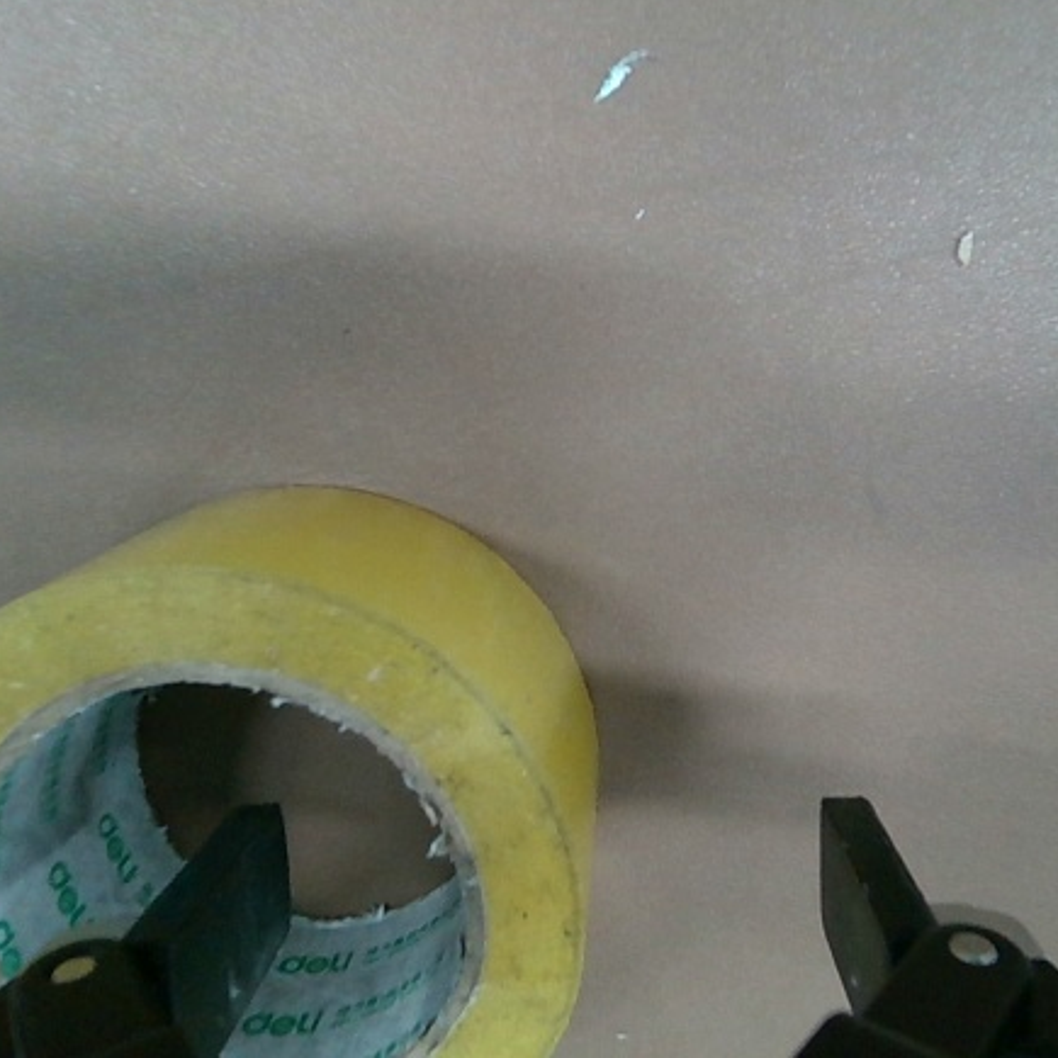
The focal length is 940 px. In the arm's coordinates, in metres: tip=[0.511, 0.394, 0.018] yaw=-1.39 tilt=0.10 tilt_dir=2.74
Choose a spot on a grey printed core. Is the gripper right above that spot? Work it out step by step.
Grey printed core: at (363, 978)
Where the gripper would land: (554, 820)
Offset right in the picture ≈ -0.037 m
Offset up in the picture ≈ -0.033 m
Picture right, in the arm's axes = (cos(yaw), sin(yaw)) = (cos(-1.39), sin(-1.39)) = (0.180, -0.984)
Picture up, in the arm's axes = (-sin(yaw), cos(yaw)) = (0.984, 0.180)
Move = offset right · picture right + offset up · picture up = -0.037 · (0.180, -0.984) + (-0.033) · (0.984, 0.180) = (-0.039, 0.030) m
New position = tip + move = (0.511, 0.394) + (-0.039, 0.030) = (0.472, 0.424) m
Distance to move = √((-0.039)² + 0.030²) = 0.049 m
Lined up (within 0.02 m)? 0.049 ≥ 0.02, so no
